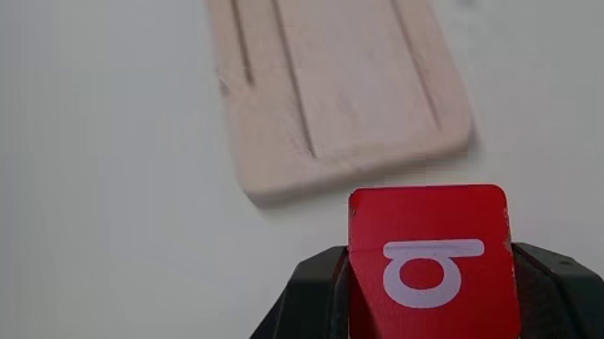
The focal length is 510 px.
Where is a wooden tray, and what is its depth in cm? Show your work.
Pixel: (342, 87)
Endpoints: (217, 53), (431, 9)
Apparent span = sqrt((431 - 217)^2 + (53 - 9)^2) = 218 px
Physical span: about 5.6 cm
Depth = focal length * physical span / apparent span = 510 * 5.6 / 218 = 13.1 cm
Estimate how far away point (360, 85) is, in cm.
12.5
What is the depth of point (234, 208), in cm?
11.7
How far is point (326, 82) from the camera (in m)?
0.125
